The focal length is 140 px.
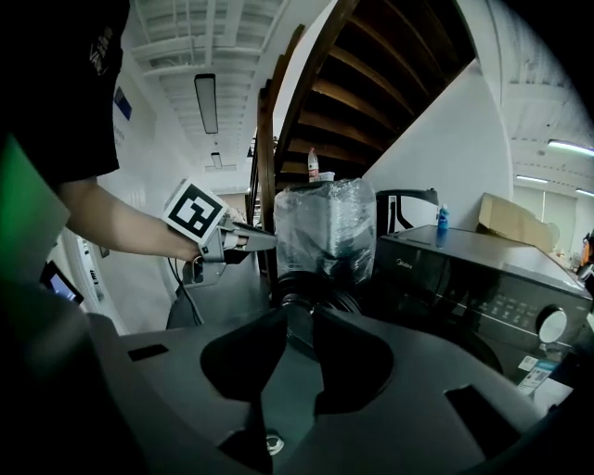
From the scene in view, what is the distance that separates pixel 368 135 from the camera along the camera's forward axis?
1.252 m

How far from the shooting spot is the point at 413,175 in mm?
1216

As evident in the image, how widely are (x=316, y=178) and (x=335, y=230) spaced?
14.10 inches

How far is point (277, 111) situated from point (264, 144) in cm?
37.9

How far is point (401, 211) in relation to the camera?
1.020 metres

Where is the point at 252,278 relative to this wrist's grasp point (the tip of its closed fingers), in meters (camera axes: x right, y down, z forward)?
(-0.664, 0.519, 1.785)

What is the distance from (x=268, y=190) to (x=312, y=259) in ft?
3.202

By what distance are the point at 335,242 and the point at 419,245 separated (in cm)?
44.3

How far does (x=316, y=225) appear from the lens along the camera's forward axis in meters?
0.737

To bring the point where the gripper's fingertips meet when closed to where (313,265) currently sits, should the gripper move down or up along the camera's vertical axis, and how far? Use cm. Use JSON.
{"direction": "down", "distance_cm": 10.0}

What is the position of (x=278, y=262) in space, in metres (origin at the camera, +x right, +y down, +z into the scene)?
(-0.176, 0.195, 1.136)

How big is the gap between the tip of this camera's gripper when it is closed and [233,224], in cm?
15.1

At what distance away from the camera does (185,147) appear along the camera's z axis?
77.87 inches

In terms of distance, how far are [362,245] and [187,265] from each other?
0.804 m

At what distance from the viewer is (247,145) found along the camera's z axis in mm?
2831

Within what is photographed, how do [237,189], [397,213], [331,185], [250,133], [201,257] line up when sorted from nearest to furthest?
[201,257] < [331,185] < [397,213] < [250,133] < [237,189]

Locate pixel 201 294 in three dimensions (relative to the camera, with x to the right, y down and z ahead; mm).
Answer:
(-1209, 690, 1450)

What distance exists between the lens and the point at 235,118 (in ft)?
6.071

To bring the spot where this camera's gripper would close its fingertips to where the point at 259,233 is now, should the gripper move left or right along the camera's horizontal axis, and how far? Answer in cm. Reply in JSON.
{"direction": "left", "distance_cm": 6.1}

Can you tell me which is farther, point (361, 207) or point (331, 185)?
point (361, 207)

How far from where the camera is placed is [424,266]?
26.5cm

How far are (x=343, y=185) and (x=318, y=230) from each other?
0.878 ft

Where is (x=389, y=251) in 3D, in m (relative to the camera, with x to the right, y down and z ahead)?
(0.255, 0.038, 0.362)

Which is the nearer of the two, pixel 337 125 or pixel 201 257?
pixel 201 257

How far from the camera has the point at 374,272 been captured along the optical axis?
1.374ft

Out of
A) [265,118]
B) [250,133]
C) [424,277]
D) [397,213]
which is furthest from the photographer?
[250,133]
